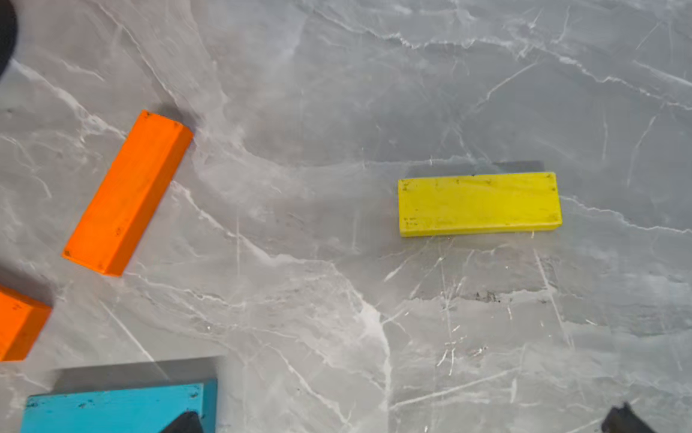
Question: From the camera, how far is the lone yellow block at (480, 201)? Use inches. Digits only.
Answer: 8.5

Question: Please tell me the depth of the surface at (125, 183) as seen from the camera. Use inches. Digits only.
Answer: 10.0

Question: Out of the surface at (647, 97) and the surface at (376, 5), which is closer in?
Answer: surface at (647, 97)

